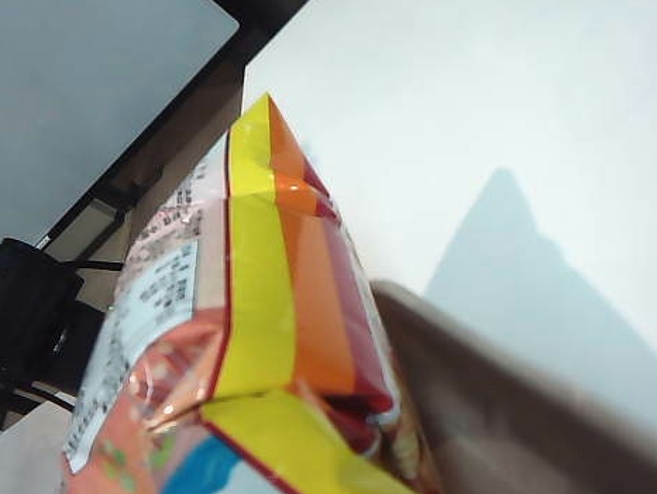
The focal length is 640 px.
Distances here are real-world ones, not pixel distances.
(1) For the log: distance between point x=582, y=10 and point x=412, y=102? A rough figure will do.
Solution: About 95 mm, straight-line.
(2) what is distance between point x=382, y=450 and point x=412, y=76
A rough figure will do.
Solution: About 294 mm, straight-line.
(3) Which object has the greater depth, point x=564, y=393 or point x=382, y=450?
Solution: Point x=564, y=393 lies farther out.
(4) What's the z-distance of point x=412, y=102 from the camera? A rough figure will do.
Solution: About 352 mm.
